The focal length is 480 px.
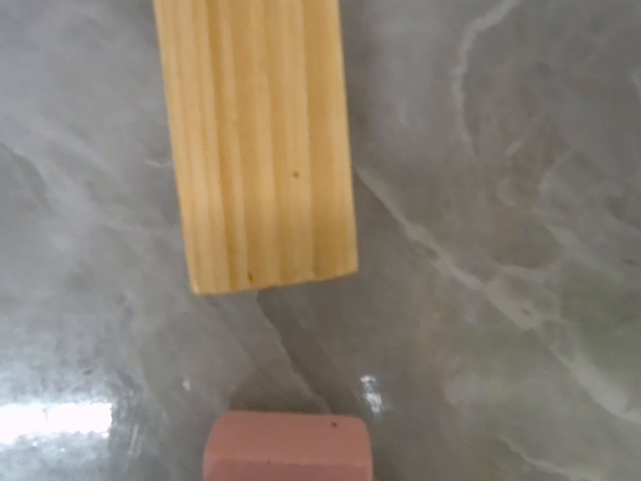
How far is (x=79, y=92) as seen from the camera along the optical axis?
0.276ft

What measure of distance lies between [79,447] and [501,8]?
0.12 m

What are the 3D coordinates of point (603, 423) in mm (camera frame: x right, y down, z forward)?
(65, 40, 115)

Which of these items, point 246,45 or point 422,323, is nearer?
point 246,45

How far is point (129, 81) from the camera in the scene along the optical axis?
8.6 cm

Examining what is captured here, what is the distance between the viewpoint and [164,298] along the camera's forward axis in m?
0.09

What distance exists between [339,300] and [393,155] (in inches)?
1.16

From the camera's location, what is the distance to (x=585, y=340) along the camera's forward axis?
11.1 cm

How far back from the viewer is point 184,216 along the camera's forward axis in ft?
0.25

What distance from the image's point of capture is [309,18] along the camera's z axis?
0.08m

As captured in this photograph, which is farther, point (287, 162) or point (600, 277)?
point (600, 277)

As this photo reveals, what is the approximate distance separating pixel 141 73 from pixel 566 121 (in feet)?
0.28

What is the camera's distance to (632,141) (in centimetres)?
10.6

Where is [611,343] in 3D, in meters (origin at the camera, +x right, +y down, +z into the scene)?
(0.065, 0.022, 0.112)

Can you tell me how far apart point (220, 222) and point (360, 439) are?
0.05 m

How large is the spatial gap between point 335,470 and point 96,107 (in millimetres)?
74

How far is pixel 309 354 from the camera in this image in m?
0.10

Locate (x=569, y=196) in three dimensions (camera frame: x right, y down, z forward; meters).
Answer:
(0.052, -0.008, 0.105)

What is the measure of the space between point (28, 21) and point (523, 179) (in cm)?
9.9

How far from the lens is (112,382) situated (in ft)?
0.30
